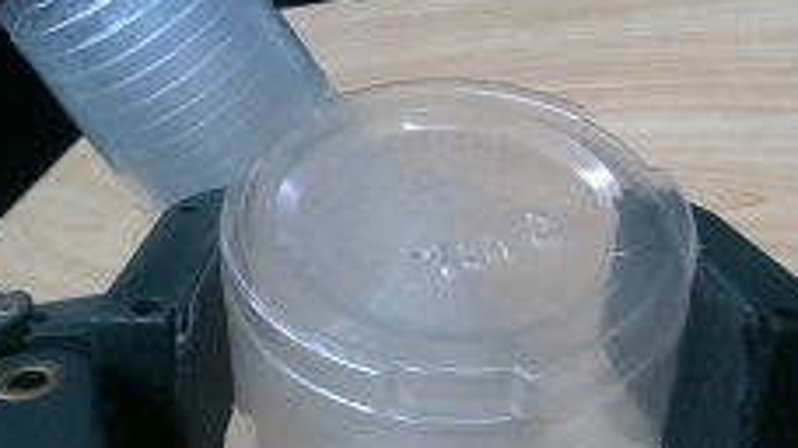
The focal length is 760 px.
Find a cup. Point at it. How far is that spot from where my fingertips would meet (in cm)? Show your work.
Where the fingertips would meet: at (416, 257), depth ≈ 11.2 cm
Cup: at (456, 239), depth ≈ 8.2 cm
Ahead = object depth - fingertip depth = 8.2 - 11.2 = -3.0 cm
Right of the fingertips ≈ 0.2 cm
Down from the fingertips ≈ -0.4 cm
Total distance = sqrt(ahead^2 + right^2 + down^2) = sqrt((-3.0)^2 + 0.2^2 + (-0.4)^2) = 3.0 cm
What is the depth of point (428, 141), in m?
0.09
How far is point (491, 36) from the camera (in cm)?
43.3
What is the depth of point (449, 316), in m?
0.07
